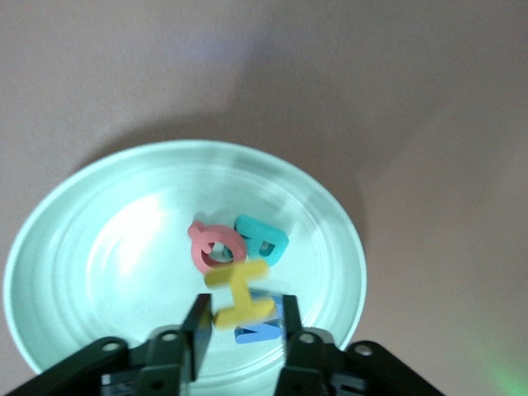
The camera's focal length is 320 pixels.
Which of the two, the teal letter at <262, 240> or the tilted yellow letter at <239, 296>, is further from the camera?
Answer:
the teal letter
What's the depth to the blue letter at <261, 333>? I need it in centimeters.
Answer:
approx. 21.7cm
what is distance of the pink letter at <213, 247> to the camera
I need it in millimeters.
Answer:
approx. 183mm
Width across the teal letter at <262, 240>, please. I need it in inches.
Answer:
approx. 0.9in
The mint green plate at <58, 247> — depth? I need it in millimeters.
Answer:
approx. 175mm
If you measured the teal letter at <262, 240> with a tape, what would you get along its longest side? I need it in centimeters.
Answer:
approx. 3.3cm
